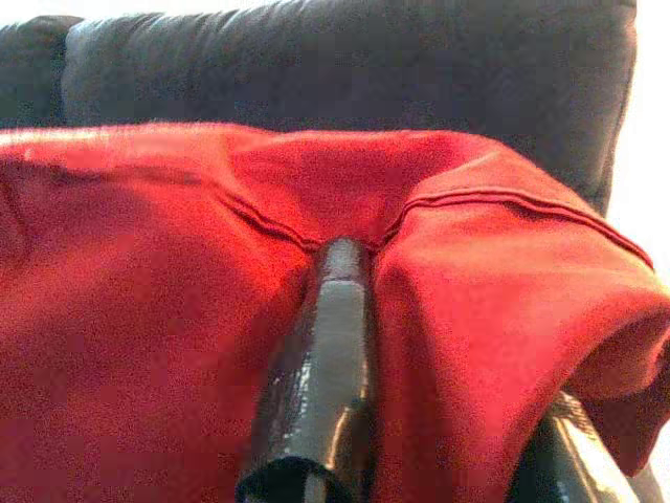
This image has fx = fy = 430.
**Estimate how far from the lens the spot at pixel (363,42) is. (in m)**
0.39 m.

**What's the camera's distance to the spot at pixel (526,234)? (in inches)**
3 in.

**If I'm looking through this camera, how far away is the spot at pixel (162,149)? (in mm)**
94 mm.

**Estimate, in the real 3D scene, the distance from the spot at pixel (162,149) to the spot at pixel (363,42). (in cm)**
35 cm.

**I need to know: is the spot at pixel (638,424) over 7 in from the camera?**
Nope.

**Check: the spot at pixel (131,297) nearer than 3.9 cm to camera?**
Nope.

